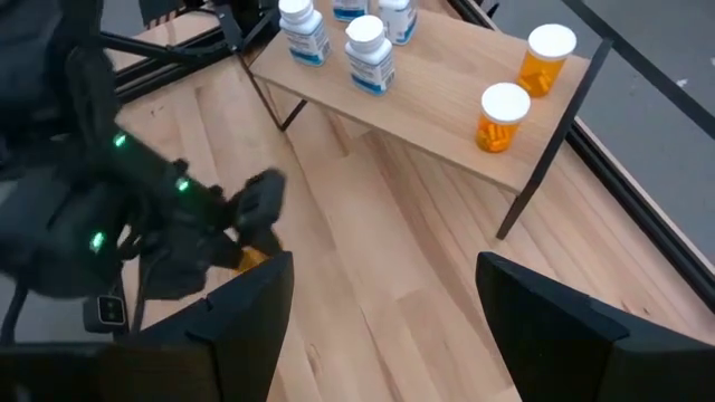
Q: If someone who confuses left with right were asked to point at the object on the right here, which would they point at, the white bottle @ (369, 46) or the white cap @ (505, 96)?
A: The white bottle.
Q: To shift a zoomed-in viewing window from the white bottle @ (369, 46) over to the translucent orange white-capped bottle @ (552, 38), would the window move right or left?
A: Right.
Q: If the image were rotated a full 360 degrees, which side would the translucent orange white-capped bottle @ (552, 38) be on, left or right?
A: Right.
